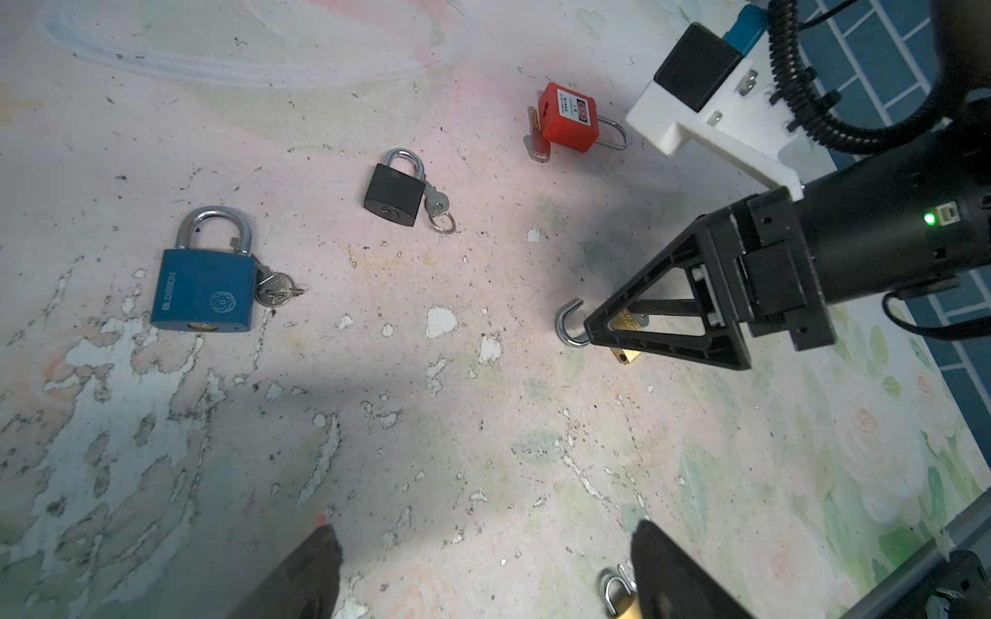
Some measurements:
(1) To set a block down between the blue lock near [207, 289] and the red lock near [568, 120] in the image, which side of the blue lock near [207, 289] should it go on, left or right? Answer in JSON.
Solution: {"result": "right"}
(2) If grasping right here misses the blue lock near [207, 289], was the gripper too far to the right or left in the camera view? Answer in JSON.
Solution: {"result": "right"}
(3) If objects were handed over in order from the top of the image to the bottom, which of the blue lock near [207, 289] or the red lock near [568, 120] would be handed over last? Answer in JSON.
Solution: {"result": "the blue lock"}
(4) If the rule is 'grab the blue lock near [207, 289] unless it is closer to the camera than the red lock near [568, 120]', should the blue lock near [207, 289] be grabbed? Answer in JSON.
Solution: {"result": "no"}
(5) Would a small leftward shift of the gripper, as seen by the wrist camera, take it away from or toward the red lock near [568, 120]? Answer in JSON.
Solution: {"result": "away from"}
